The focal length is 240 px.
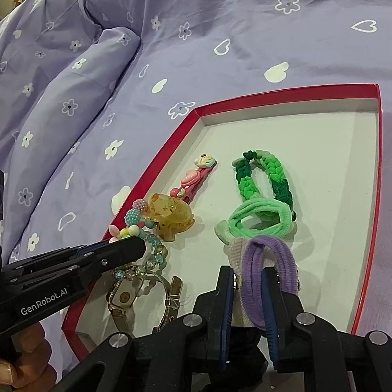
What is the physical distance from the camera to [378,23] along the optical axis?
18.6 centimetres

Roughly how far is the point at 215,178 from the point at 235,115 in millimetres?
89

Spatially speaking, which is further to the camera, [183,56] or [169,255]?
[183,56]

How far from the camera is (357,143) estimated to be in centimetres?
15.5

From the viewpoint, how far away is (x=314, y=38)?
0.822 ft

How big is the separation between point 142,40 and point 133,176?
0.524 m

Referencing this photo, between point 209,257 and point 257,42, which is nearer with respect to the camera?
point 209,257

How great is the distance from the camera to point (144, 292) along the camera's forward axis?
0.187 metres

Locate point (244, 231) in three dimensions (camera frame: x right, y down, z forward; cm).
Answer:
(3.0, 2.2, 14.8)

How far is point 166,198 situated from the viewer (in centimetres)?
20.6

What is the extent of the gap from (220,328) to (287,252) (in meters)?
0.057

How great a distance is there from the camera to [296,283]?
106 millimetres

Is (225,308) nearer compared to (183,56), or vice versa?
(225,308)

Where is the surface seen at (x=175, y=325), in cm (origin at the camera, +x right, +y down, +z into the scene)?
(-0.9, 4.5, 7.6)

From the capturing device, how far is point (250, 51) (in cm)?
32.2

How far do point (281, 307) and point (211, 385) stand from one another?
0.062 meters

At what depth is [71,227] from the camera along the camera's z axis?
1.100 ft
